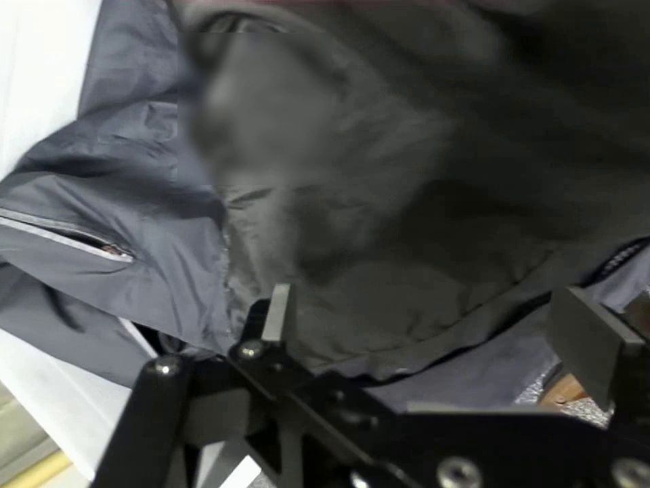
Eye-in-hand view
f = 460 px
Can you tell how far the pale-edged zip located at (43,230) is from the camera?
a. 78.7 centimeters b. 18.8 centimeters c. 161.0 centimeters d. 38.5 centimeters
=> d.
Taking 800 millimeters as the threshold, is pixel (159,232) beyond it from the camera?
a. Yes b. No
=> b.
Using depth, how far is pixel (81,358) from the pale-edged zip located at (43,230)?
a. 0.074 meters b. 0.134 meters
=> b.
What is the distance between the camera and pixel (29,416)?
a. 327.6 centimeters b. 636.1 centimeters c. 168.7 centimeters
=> c.
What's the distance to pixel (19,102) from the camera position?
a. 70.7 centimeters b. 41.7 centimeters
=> b.
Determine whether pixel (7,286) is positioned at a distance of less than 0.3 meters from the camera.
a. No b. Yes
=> a.
